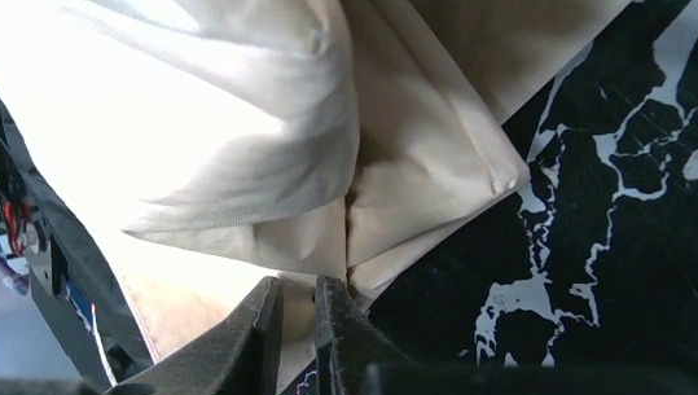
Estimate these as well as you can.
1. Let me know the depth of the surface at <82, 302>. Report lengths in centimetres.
30.5 cm
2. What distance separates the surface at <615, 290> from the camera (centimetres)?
10.0 cm
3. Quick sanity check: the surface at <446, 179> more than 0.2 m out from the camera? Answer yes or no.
No
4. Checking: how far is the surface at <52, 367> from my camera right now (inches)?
15.1 in
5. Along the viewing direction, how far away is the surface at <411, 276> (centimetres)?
13.3 cm
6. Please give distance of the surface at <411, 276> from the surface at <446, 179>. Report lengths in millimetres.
31 mm
